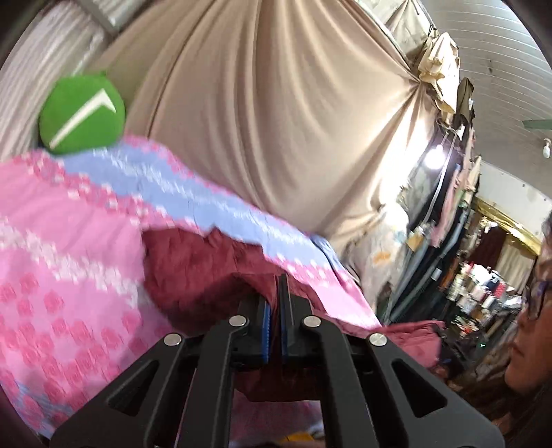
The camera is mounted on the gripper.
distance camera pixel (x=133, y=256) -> Roughly 359 millimeters from the viewpoint.
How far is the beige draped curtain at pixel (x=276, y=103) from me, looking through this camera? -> Depth: 679 millimeters.
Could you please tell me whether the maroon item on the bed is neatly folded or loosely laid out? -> Loosely laid out
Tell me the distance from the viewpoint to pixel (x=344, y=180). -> Looks like 1015 millimeters.
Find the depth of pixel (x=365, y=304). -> Roughly 957 millimeters.
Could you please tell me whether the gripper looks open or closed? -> The gripper looks closed.
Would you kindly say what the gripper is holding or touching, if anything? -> A maroon cloth
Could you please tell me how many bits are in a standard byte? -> Eight bits
